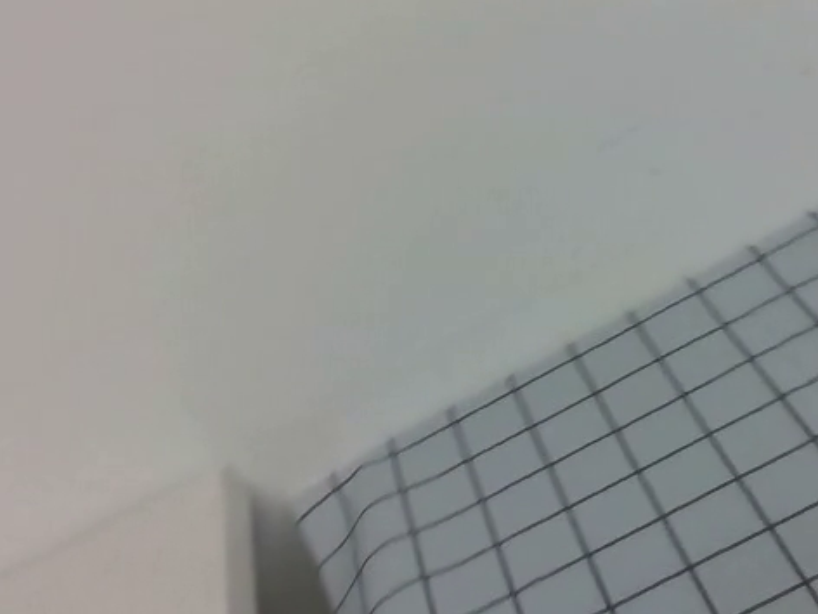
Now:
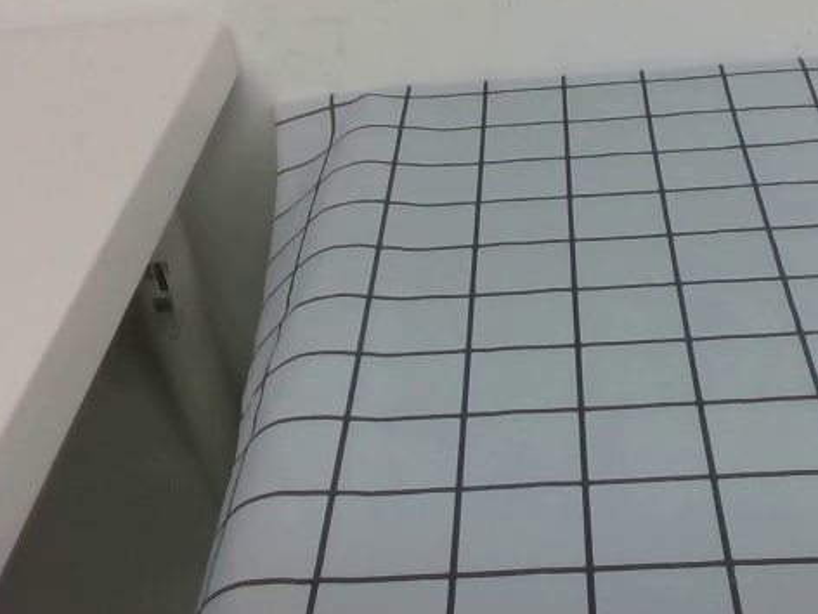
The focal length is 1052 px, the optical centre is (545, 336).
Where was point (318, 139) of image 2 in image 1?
[338, 523]
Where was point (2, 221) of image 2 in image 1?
out of view
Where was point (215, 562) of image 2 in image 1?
out of view
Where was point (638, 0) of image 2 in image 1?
[546, 301]
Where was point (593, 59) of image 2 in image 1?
[529, 355]
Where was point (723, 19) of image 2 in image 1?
[619, 283]
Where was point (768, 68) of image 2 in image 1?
[672, 299]
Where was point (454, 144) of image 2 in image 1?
[452, 490]
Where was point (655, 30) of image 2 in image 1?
[569, 314]
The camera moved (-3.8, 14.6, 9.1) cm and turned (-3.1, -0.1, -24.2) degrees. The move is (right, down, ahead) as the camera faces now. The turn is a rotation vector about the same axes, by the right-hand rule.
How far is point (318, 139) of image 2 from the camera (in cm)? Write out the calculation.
Same point in image 1: (338, 523)
Lens distortion: small
Corrected for the turn = (338, 523) rotated by (3.1, 0.1, 24.2) degrees = (295, 366)
Parallax in y = 366 - 139 = 227 px
Pixels from centre = 366 - 336 = 30 px
Depth = (focal length · move down - pixels from centre · move ahead) / parallax = (1052 · 14.6 - 30 · 9.1) / 227 = (15359.2 - 273) / 227 = 15086.2 / 227 = 66.5 cm
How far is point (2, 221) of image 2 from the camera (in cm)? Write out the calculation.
Same point in image 1: out of view, so can't triangulate
Depth ≈ 48.8 cm
